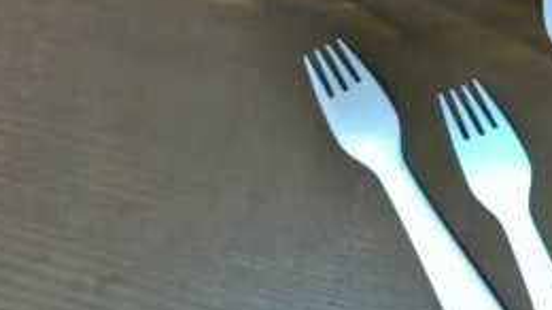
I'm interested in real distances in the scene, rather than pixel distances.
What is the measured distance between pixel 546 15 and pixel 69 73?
0.200 metres

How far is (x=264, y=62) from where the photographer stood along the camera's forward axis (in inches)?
11.44

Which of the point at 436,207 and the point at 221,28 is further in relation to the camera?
the point at 221,28

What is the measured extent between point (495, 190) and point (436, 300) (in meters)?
0.050

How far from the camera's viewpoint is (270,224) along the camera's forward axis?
283mm

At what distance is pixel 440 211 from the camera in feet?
0.896

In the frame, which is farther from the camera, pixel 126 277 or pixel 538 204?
pixel 126 277

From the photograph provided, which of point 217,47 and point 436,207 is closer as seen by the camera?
point 436,207

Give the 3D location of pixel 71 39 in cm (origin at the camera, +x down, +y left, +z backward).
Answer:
(-4.9, 8.4, -30.5)

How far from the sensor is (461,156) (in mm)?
270

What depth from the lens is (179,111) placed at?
29.4 cm

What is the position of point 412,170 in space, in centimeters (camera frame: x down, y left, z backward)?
(0.7, -5.6, -27.6)

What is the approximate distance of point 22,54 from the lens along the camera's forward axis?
12.09 inches

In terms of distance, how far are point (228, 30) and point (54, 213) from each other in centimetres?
10.1

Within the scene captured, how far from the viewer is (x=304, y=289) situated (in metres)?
0.278

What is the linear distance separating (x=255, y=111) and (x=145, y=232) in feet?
0.214

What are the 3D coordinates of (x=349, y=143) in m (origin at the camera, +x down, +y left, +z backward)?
(-0.005, -0.030, -0.278)

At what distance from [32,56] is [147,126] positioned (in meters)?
0.057

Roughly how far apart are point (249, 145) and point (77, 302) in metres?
0.091

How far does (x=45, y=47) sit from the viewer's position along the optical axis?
306 mm

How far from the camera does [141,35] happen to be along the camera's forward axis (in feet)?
0.984
